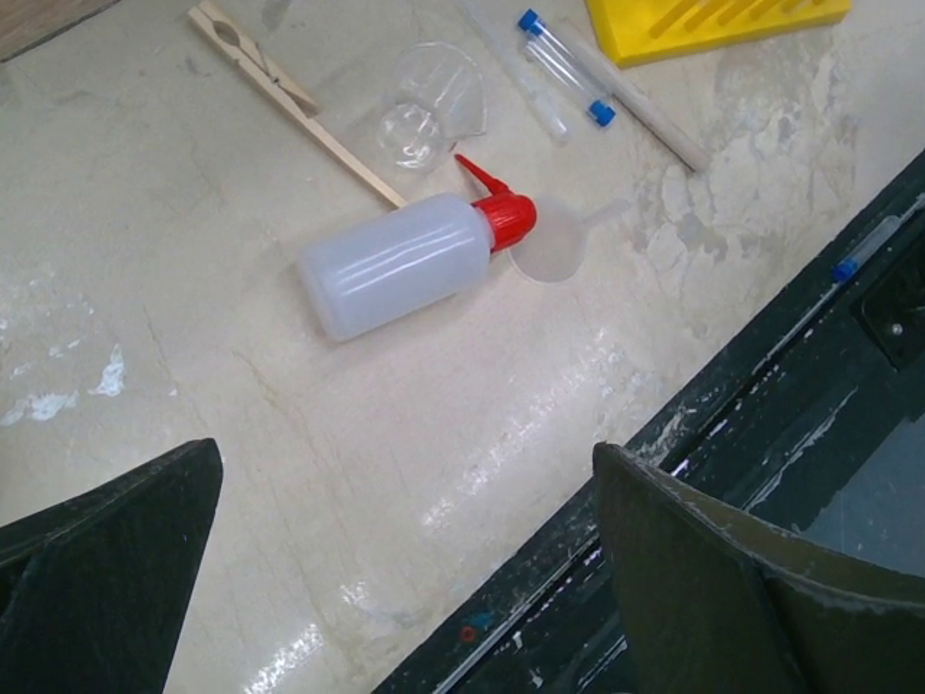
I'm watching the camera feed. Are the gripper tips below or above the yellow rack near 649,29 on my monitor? below
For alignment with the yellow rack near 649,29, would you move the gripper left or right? right
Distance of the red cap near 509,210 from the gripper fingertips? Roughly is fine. about 265 millimetres
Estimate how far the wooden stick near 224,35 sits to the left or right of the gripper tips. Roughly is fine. 118 millimetres left
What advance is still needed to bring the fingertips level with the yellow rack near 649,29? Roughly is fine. about 392 millimetres
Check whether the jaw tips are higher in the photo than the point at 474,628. yes
